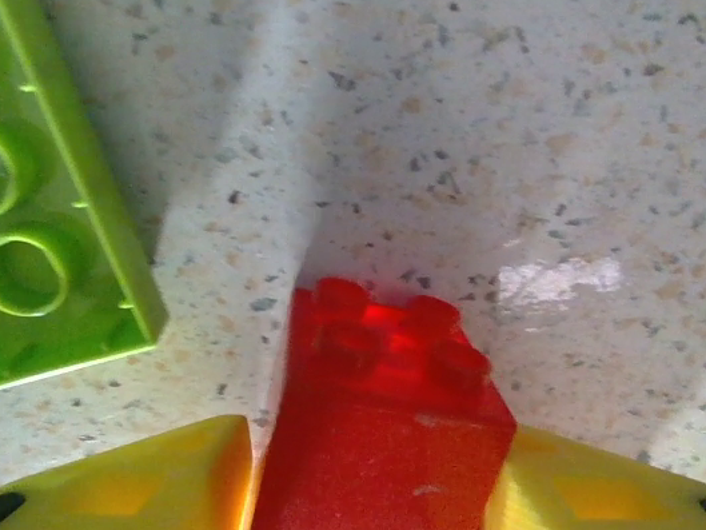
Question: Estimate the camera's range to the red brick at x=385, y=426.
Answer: roughly 6.7cm

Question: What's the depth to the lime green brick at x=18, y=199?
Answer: roughly 7.2cm

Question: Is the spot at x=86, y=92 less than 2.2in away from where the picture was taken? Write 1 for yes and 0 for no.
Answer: 0

